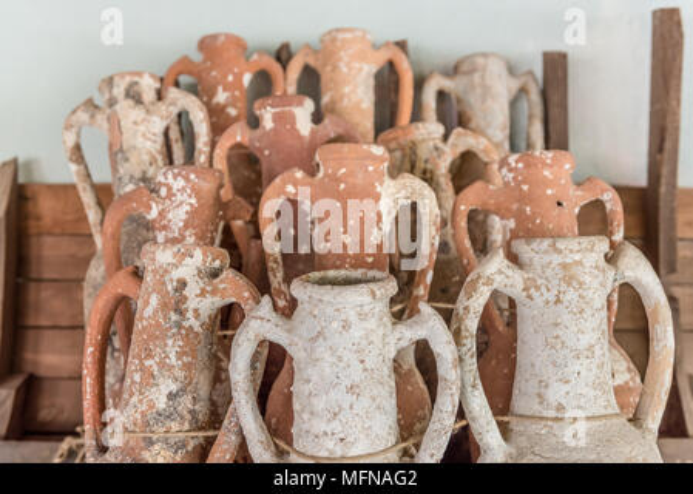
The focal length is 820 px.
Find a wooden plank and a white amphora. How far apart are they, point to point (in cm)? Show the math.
Wooden plank: at (662, 141), depth ≈ 136.1 cm
White amphora: at (343, 369), depth ≈ 93.3 cm
Offset across the image ≈ 61.5 cm
Depth offset = 136.1 − 93.3 = 42.8 cm
Straight-line distance = √(offset across the image² + depth offset²) = √(61.5² + 42.8²) = 74.9 cm
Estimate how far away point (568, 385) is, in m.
0.996
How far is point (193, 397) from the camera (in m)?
1.027
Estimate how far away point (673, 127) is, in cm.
135.5
